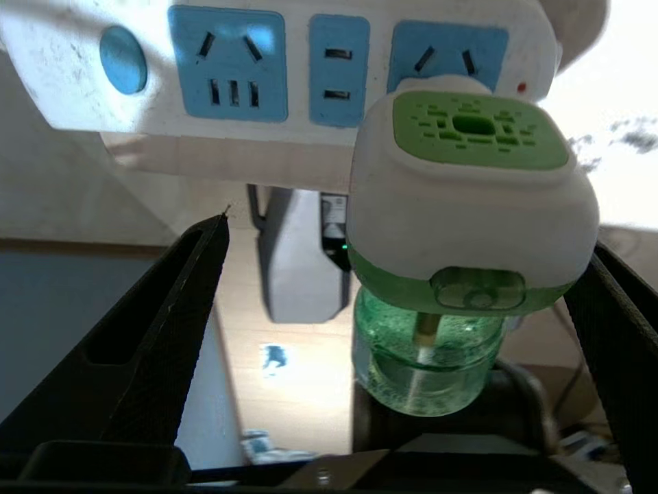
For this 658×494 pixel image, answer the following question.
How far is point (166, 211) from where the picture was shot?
1196 millimetres

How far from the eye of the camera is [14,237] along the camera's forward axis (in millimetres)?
1294

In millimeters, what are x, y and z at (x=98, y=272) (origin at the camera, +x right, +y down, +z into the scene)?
(-618, 70, 1225)

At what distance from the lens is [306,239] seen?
86.7cm

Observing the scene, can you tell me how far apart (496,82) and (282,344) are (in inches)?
57.15

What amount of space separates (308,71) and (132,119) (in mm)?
60

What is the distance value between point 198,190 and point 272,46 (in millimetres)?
1069

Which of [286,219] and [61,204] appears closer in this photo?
[286,219]

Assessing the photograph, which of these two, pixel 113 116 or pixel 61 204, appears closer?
pixel 113 116

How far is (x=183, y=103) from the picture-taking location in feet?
0.467

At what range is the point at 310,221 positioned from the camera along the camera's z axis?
2.756 ft

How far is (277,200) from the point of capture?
831mm

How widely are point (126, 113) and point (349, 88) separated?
0.236 ft

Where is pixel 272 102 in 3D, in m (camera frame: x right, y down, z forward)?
(-0.017, -0.044, 0.139)

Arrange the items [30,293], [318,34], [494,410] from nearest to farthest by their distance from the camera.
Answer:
[318,34] < [494,410] < [30,293]

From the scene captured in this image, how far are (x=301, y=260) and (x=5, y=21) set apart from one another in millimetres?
771

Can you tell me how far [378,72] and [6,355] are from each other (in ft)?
4.056

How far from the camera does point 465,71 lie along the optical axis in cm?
12.8

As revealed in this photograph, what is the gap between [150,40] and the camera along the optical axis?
0.433 ft

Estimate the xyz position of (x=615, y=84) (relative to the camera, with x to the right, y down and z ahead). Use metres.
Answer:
(0.113, -0.064, 0.168)

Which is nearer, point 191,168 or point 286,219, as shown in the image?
point 191,168

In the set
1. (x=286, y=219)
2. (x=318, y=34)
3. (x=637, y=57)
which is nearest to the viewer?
(x=318, y=34)

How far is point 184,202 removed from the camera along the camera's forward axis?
3.848 ft
